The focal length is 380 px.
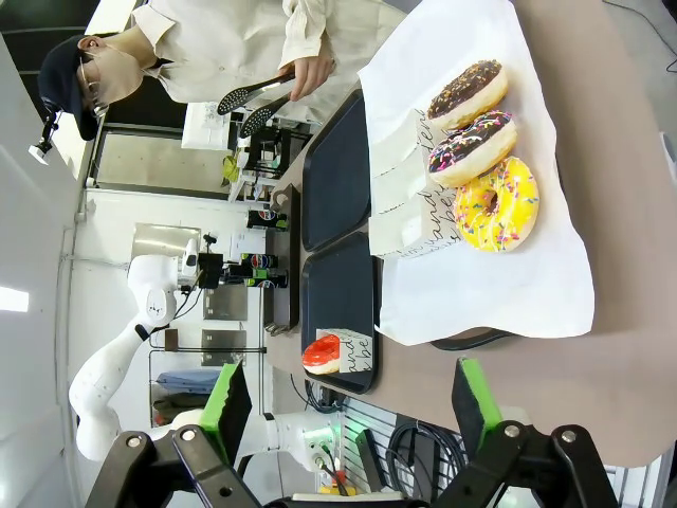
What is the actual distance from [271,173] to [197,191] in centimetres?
124.6

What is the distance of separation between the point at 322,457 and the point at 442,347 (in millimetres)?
783

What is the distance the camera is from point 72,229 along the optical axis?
353.6cm

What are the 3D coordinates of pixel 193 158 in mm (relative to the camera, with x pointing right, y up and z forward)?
(-1777, 1255, 4319)

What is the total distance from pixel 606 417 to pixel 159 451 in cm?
31.2

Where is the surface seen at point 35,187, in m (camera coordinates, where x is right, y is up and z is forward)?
(-2.760, 0.669, 2.655)

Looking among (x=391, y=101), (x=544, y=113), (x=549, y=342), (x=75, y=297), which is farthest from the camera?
(x=75, y=297)

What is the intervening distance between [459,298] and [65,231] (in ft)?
14.031

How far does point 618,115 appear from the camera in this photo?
239 millimetres

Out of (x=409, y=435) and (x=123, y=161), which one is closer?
(x=409, y=435)

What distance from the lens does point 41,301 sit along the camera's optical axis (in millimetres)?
2906

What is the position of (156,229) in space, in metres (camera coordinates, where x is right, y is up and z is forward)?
(-2.116, 0.374, 4.076)

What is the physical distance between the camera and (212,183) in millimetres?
4391

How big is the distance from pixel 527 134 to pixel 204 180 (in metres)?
4.515

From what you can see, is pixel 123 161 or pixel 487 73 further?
pixel 123 161

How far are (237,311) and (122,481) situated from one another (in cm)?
450.0

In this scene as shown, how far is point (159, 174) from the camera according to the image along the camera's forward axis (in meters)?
4.155

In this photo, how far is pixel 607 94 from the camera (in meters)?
0.246

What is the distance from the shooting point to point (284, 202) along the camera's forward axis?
3.421 ft

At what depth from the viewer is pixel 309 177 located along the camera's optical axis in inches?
34.68

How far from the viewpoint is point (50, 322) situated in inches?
120.21

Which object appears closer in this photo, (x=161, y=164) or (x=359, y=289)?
(x=359, y=289)

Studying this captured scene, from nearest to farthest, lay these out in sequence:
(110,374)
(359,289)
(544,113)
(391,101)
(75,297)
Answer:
1. (544,113)
2. (391,101)
3. (359,289)
4. (110,374)
5. (75,297)
